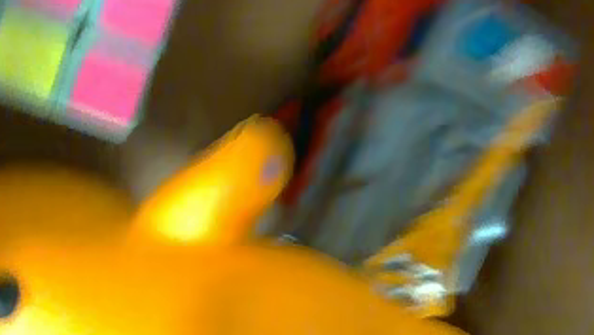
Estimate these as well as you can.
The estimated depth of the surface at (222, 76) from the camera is 0.210 m.
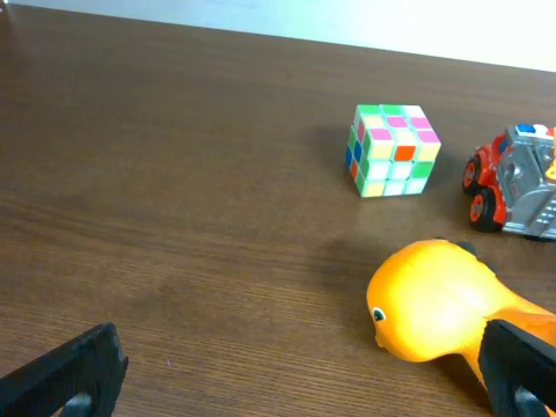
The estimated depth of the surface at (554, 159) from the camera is 0.245 m.
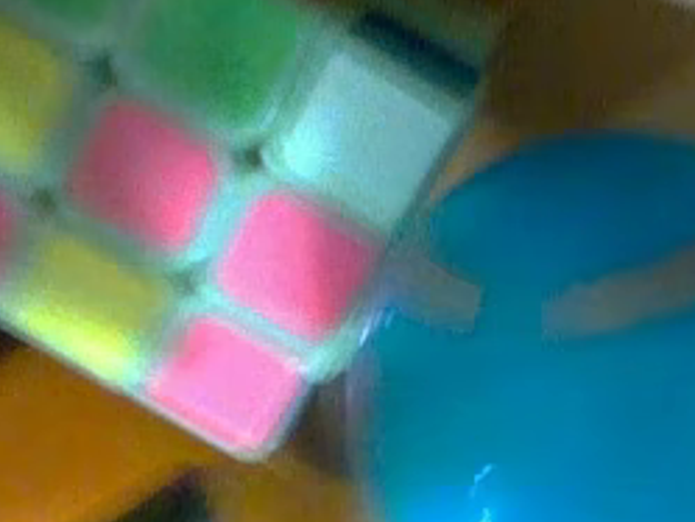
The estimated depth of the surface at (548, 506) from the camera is 0.088 m.
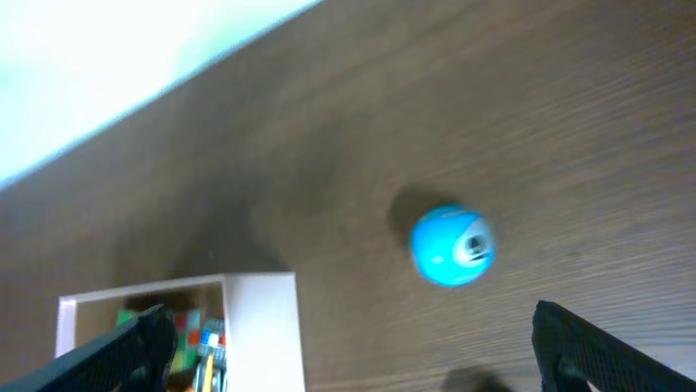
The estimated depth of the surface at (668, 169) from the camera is 0.252 m.
